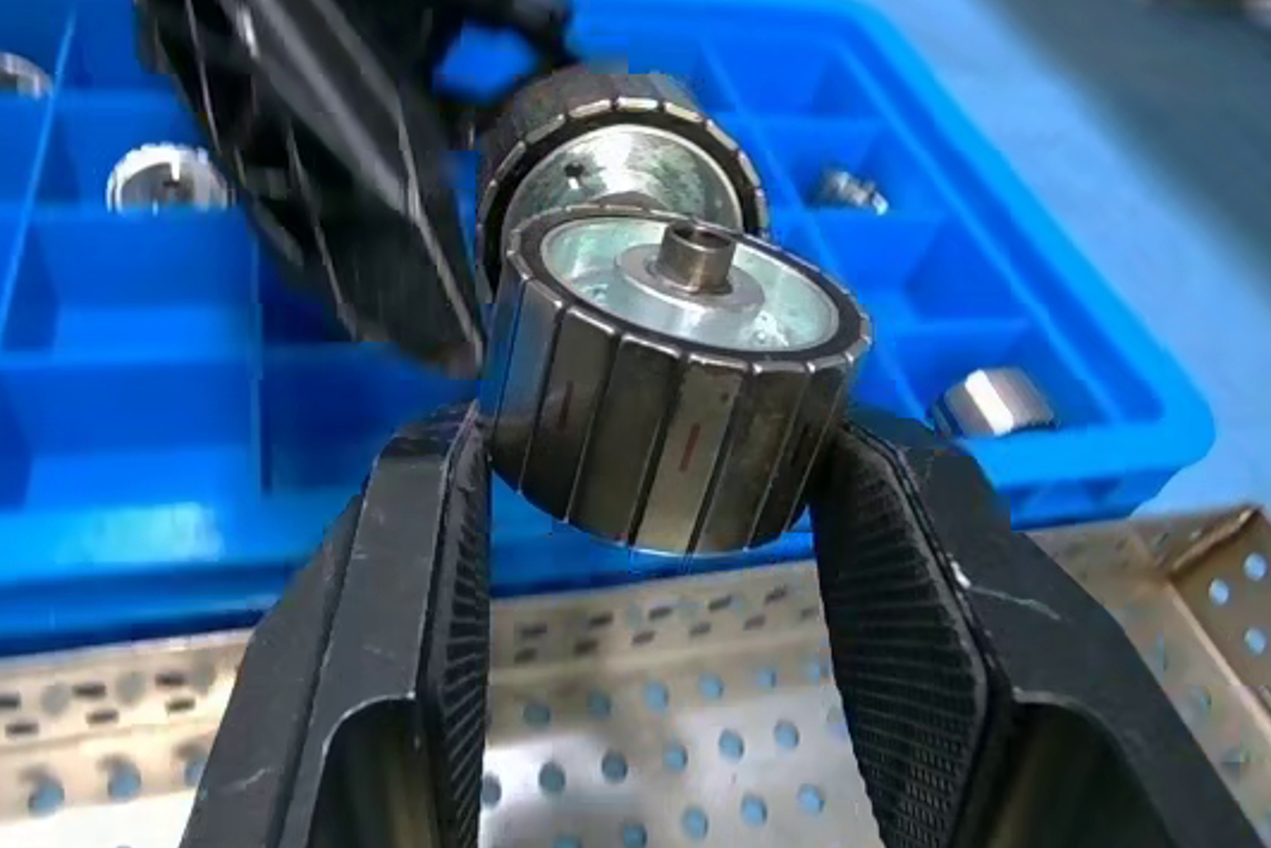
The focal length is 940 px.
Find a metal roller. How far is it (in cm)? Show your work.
Position in the image: (674, 381)
Opposite edges: (503, 332), (831, 426)
Span in pixels = sqrt((831 - 503)^2 + (426 - 332)^2) = 341 px
Physical span: about 3.1 cm
Distance from the camera = focal length * physical span / span in pixels = 940 * 3.1 / 341 = 8.5 cm
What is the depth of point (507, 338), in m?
0.090
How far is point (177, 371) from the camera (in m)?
0.211
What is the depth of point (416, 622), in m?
0.063
